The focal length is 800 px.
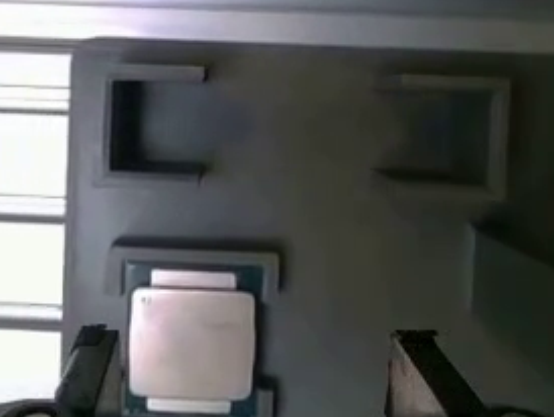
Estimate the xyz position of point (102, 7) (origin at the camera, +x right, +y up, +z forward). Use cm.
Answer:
(-6.2, 7.2, 27.6)

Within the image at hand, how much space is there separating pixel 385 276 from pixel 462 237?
0.030 metres

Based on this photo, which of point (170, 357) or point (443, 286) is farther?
point (443, 286)

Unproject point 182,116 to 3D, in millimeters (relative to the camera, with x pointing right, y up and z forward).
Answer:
(-33, 32, 278)

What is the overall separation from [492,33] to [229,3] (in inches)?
3.71

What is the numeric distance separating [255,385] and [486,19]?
152 mm

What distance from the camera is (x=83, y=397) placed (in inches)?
4.81

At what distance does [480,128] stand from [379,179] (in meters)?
0.040

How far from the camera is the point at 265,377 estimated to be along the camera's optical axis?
294 mm

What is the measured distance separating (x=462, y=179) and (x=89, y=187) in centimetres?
12.6

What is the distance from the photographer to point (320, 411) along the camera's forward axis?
0.298 m

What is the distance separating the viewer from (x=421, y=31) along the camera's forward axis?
286 millimetres

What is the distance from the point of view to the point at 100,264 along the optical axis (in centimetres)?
28.2

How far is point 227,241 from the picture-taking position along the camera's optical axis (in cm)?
28.5

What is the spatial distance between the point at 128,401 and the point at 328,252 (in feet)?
0.283

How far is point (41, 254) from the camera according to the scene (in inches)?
11.33

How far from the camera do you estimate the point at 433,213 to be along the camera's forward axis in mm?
290

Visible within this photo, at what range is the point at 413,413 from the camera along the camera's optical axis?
140 mm

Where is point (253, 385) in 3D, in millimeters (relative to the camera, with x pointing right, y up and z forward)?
(-9, -60, 283)
